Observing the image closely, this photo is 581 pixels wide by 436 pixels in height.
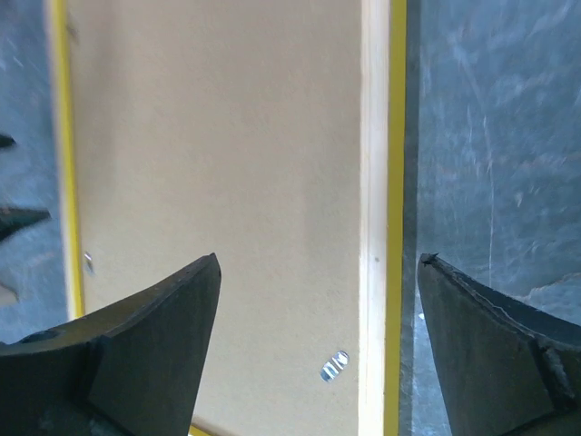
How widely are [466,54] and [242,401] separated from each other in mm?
258

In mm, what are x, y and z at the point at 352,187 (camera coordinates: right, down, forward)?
(35, -17, 218)

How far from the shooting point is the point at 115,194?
35.1 centimetres

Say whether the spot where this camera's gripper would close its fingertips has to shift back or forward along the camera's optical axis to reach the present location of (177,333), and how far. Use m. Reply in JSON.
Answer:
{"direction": "back", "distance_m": 0.042}

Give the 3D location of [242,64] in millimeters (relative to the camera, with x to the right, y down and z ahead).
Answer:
(-31, -100, 261)

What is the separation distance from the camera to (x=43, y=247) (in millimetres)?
468

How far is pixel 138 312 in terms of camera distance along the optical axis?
0.09 m

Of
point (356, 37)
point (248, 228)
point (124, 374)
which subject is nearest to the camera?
point (124, 374)

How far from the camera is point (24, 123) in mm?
468

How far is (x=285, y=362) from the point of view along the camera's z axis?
0.26m

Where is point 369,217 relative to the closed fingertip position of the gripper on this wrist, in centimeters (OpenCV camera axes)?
(3.3, -1.8, 6.4)

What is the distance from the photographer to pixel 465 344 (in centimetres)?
9.7

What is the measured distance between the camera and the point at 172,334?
10.3 cm

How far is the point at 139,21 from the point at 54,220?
9.57 inches

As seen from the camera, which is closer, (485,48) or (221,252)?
(485,48)

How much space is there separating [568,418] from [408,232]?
5.75 inches

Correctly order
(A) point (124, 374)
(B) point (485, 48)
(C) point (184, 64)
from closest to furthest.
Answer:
(A) point (124, 374) → (B) point (485, 48) → (C) point (184, 64)

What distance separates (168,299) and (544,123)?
0.16 m

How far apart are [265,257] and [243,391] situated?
0.10 m

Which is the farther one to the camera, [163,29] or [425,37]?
[163,29]

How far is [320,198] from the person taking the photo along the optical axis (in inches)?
9.10

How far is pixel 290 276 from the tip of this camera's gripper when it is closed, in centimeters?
10.1

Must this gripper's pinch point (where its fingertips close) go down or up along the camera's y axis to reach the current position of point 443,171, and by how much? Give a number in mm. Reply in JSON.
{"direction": "up", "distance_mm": 40}

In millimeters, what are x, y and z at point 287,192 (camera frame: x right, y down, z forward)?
(-1, -16, 246)

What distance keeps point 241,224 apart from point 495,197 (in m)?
0.16

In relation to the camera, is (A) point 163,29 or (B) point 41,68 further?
(B) point 41,68

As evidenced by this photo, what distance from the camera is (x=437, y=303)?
0.401ft
